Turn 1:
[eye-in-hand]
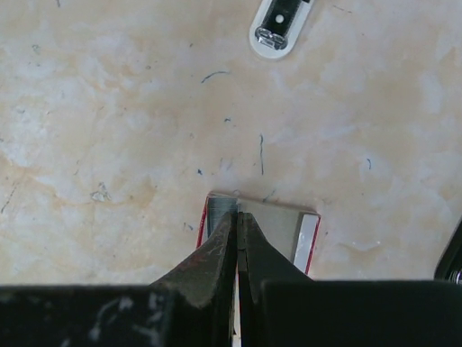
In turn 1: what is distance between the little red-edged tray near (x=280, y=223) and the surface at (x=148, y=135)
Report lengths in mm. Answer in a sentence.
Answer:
They're about 96 mm apart.
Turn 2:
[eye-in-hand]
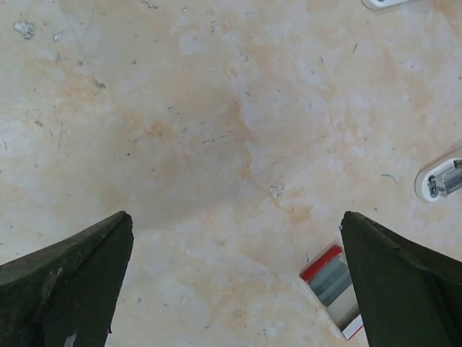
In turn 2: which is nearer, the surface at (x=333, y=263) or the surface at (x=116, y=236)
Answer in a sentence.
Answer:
It looks like the surface at (x=116, y=236) is nearer.
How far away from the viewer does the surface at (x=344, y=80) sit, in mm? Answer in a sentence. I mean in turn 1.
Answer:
I'd estimate 209 mm.
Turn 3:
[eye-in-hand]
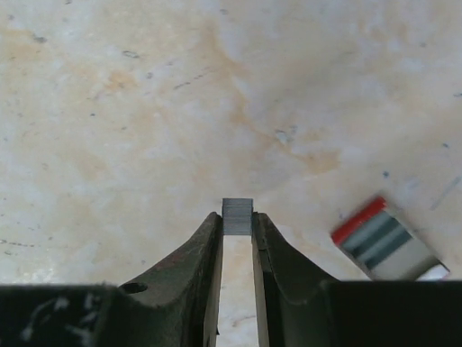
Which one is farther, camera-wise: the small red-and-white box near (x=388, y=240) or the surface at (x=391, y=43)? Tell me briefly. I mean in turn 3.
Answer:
Looks like the small red-and-white box near (x=388, y=240).
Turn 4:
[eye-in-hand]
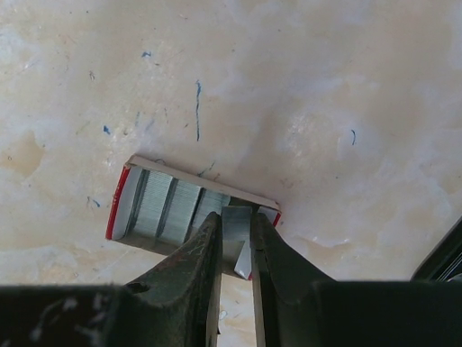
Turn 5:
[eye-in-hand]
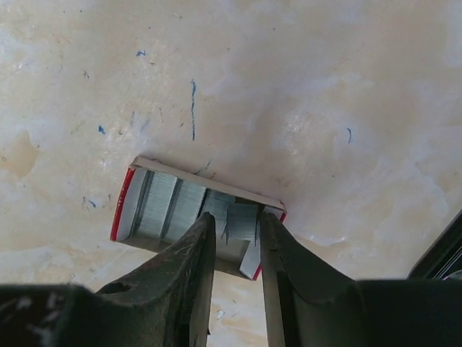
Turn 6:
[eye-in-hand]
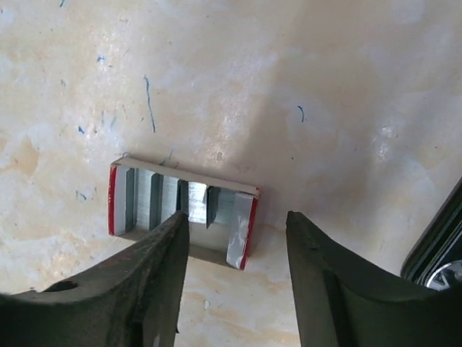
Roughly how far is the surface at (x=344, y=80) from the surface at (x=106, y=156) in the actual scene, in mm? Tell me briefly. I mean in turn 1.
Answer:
151 mm or so.
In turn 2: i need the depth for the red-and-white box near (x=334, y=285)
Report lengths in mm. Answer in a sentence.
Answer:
The camera is 260 mm from the red-and-white box near (x=334, y=285).
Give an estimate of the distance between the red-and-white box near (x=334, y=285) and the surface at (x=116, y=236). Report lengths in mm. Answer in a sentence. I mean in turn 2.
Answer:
They're about 186 mm apart.
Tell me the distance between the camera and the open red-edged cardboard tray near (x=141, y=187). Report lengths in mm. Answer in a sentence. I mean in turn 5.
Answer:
I'd say 154 mm.
